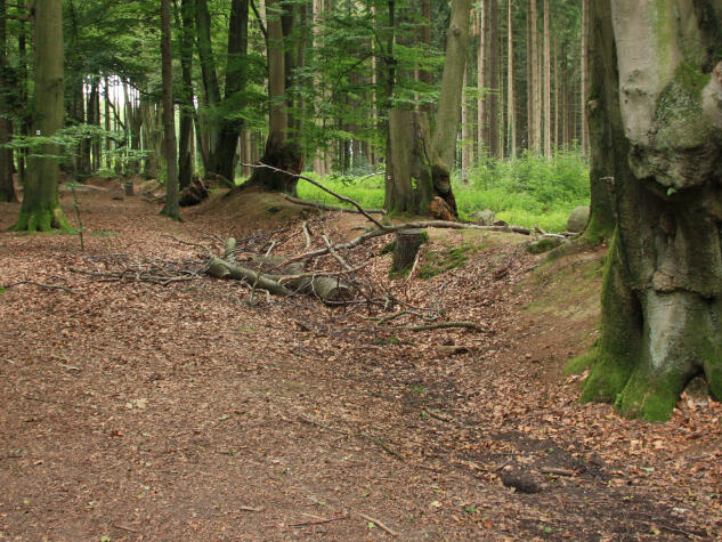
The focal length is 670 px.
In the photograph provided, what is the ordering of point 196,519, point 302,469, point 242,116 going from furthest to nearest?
point 242,116 > point 302,469 > point 196,519

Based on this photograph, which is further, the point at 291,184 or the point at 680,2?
the point at 291,184

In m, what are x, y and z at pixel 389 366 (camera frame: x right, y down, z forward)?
(0.30, 1.06, 7.57)

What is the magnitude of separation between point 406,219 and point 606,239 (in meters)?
4.08

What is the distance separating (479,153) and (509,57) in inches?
178

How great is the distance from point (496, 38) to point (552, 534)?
62.7 feet

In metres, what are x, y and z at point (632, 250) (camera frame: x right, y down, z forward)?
(2.26, -0.18, 5.91)

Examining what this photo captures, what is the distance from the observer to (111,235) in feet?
42.8

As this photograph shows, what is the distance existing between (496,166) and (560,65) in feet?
63.6

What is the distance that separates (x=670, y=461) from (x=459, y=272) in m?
5.30

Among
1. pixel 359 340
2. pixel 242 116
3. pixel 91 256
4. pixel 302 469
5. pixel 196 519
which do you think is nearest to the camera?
pixel 196 519

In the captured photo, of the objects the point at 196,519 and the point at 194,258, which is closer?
the point at 196,519

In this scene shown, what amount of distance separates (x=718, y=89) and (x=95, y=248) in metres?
9.60

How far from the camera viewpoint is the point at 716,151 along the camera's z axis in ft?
16.5

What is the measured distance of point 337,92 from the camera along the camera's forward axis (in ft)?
54.8

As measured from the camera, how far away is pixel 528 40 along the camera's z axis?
24.4m

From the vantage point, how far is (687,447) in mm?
4993

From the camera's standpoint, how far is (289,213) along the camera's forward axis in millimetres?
16159

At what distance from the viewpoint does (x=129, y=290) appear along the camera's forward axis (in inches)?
348

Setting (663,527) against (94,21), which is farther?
(94,21)

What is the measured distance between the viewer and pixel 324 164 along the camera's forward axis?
32.9 m

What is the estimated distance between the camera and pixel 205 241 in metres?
13.9

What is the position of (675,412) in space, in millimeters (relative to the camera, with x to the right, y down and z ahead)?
(2383, 1073, 5470)
